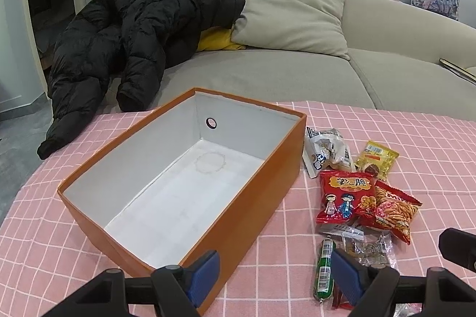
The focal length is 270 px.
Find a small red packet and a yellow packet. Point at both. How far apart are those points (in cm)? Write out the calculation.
Small red packet: pixel (347, 192), depth ≈ 38.9 cm
Yellow packet: pixel (375, 159), depth ≈ 44.7 cm
Difference across the image ≈ 8.9 cm
Depth difference = 44.7 - 38.9 = 5.8 cm
Distance = √(difference across the image² + depth difference²) = √(8.9² + 5.8²) = 10.6 cm
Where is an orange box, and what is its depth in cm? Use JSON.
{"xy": [197, 177], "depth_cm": 45.0}
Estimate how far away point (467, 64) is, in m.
1.128
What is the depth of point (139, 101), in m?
0.598
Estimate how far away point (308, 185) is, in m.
0.450
